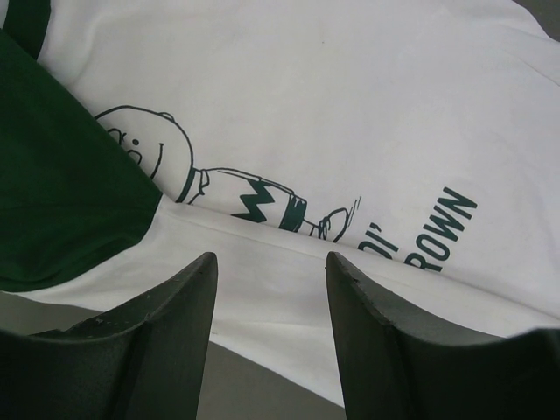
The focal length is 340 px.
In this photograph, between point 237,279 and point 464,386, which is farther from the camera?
point 237,279

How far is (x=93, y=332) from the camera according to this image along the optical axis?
0.066 m

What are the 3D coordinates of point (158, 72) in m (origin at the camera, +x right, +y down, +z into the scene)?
(-0.094, -0.109, 0.264)

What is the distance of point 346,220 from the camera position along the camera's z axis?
267mm

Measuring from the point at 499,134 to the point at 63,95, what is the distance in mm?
330

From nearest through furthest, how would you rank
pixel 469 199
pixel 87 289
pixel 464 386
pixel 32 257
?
pixel 464 386, pixel 32 257, pixel 87 289, pixel 469 199

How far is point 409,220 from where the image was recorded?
270 millimetres

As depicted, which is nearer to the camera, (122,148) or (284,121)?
(122,148)

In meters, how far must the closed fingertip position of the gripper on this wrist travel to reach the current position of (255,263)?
0.111

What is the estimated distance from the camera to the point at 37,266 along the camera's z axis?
0.227 meters

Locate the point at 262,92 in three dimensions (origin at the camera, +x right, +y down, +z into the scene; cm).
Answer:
(-1.3, -9.4, 26.8)

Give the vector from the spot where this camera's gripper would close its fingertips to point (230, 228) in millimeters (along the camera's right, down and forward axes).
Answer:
(-33, -8, 109)

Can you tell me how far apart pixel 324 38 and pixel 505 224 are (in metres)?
0.208

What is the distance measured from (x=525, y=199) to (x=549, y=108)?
0.256ft

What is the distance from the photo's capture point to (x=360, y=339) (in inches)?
3.59

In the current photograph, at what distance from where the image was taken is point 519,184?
27.5 cm

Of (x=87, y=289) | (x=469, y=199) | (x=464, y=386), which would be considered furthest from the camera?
(x=469, y=199)

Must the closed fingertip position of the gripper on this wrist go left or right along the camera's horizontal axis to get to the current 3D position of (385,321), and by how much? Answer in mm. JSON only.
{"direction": "right", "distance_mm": 28}

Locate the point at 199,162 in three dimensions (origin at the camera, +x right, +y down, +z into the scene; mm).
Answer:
(-62, -39, 264)

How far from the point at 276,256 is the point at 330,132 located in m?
0.105

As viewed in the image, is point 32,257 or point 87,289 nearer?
point 32,257

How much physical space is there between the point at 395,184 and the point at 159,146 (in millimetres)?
186

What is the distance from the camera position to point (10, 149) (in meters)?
0.224

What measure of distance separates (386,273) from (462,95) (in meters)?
0.157

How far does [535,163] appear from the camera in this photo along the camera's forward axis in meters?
0.276

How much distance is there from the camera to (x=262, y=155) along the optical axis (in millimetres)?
267

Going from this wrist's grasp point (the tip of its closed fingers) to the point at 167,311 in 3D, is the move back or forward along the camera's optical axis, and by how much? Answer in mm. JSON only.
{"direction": "back", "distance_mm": 66}
